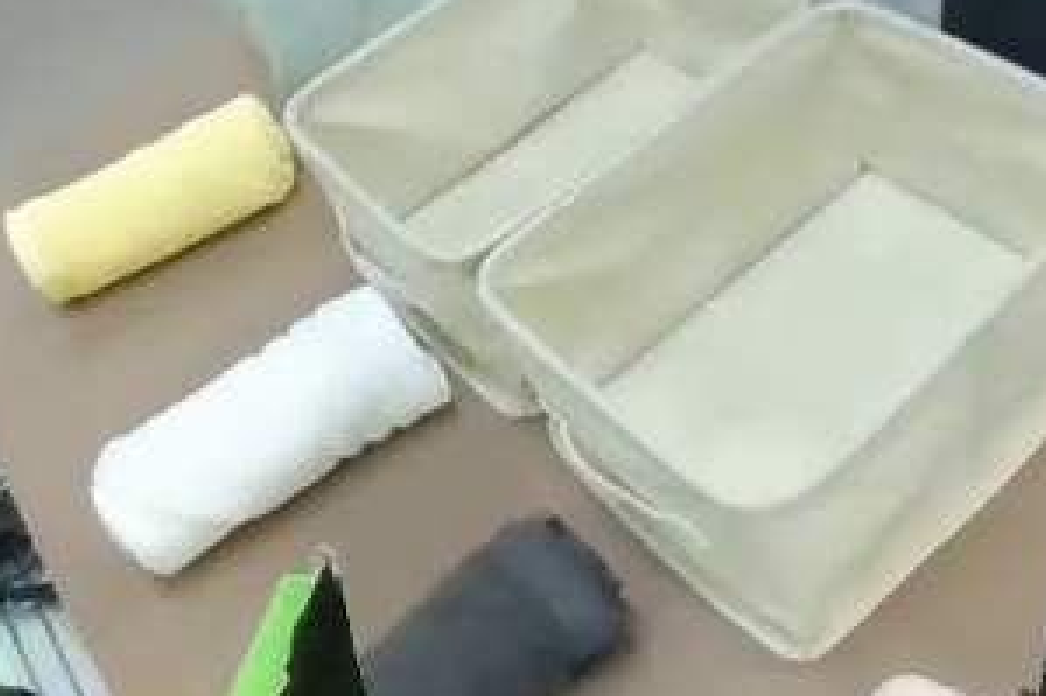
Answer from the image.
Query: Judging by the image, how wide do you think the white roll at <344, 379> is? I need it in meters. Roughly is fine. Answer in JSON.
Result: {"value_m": 0.08}
